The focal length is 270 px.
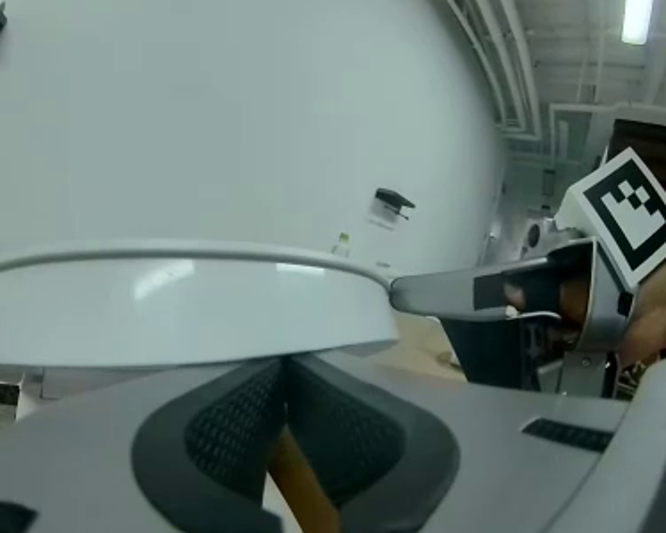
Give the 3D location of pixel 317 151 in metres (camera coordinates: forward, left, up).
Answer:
(0.996, 0.054, 0.449)

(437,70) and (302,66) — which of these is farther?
(437,70)

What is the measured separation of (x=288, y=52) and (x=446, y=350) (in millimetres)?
1031

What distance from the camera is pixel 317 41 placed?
31.94 inches

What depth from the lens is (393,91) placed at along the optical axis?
1.222 metres

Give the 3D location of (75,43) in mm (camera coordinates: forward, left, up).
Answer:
(317, 606, 521)

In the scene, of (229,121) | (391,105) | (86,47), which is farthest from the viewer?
(391,105)

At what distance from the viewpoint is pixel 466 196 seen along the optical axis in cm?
239.7

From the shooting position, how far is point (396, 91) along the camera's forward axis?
48.94 inches

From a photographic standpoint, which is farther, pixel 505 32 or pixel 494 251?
pixel 494 251

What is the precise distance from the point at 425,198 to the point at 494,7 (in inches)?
56.33

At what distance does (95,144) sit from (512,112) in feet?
11.632

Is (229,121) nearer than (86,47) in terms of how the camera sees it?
No

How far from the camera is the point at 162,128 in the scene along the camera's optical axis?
571 mm

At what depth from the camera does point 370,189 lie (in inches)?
51.86

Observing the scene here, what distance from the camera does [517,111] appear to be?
228.6 cm

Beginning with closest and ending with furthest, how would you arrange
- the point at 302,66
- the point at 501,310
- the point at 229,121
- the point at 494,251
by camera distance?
the point at 501,310 < the point at 229,121 < the point at 302,66 < the point at 494,251

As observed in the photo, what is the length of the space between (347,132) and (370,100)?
0.231 metres

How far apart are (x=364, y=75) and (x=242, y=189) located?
0.802 meters

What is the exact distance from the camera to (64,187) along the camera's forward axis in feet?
1.457

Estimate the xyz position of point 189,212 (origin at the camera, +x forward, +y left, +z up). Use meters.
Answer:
(0.717, 0.428, 0.153)

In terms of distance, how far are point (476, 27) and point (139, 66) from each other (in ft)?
7.560

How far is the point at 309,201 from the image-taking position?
1055 millimetres
